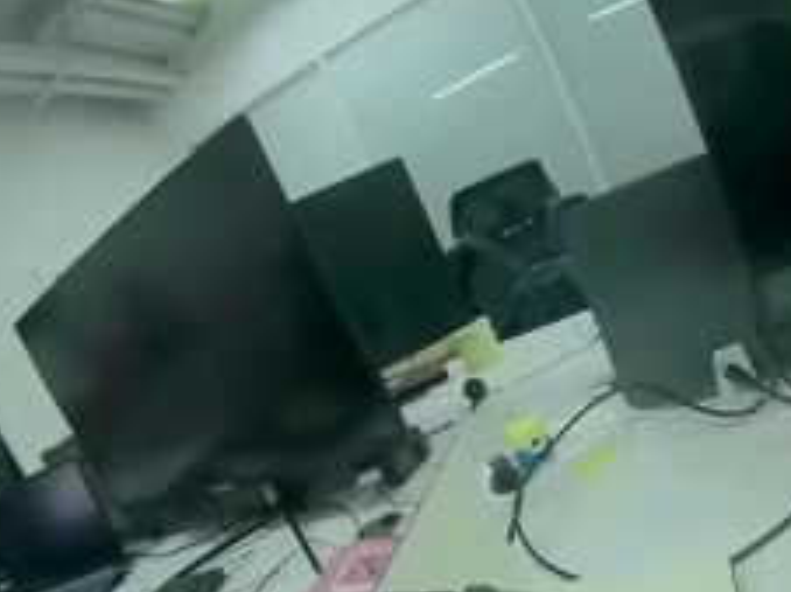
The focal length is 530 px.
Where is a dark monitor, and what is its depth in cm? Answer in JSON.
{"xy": [365, 225], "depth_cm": 108.9}
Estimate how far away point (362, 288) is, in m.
1.106
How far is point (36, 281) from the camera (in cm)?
260.0
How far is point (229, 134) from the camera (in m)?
0.495
